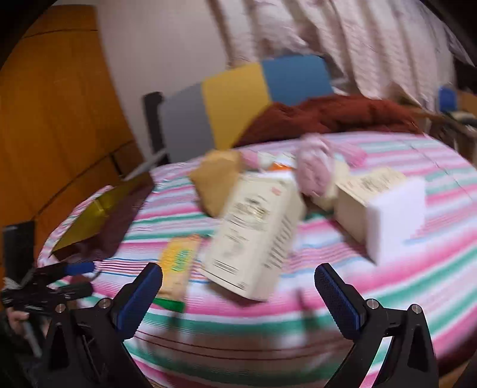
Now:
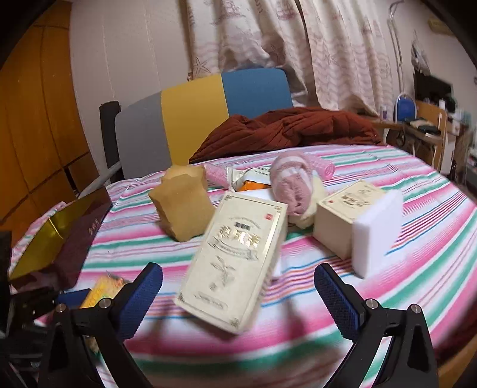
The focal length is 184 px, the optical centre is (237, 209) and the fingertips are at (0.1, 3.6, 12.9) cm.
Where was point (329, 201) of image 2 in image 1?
[348, 184]
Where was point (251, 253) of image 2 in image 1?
[260, 225]
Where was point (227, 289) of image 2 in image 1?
[239, 257]
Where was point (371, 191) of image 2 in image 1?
[393, 177]
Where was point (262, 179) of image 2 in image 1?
[292, 161]
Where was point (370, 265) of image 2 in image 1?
[384, 251]
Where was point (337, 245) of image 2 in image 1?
[354, 228]
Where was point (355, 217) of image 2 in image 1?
[370, 201]
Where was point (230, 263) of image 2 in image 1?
[243, 234]
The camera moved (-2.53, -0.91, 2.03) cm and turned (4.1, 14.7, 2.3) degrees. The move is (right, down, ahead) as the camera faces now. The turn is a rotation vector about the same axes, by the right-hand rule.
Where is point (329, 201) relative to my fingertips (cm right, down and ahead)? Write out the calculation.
Match in image 1: (348, 184)
Lens distortion: too large to triangulate
Depth by eye ≈ 18.0 cm
Right of the camera ≈ 9.8 cm
Down from the camera ≈ -0.8 cm
From the fingertips = (right, down, depth) − fingertips = (9.8, -0.8, 18.0) − (0.1, 3.6, 12.9) = (9.7, -4.4, 5.1) cm
Would the fingertips close on that exact spot? no
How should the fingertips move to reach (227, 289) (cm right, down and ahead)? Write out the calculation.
Match in image 1: (239, 257)
Lens distortion: small
With the camera's turn undone = (239, 257) rotated by (-4.1, -14.7, -2.3) degrees = (193, 274)
Disparity in x = 193 − 227 = -34 px
Pixels from centre = 193 − 237 = -44 px
Depth = (focal length × move right − pixels from centre × move ahead) / disparity = (184 × (-2.53) − (-44) × 2.03) / (-34) = (-465.52 − (-89.32)) / (-34) = -376.2 / (-34) = 11.1 cm
Right of the camera ≈ -0.7 cm
Down from the camera ≈ 5.2 cm
From the fingertips = (right, down, depth) − fingertips = (-0.7, 5.2, 11.1) − (0.1, 3.6, 12.9) = (-0.8, 1.6, -1.8) cm
Would the fingertips close on that exact spot? maybe
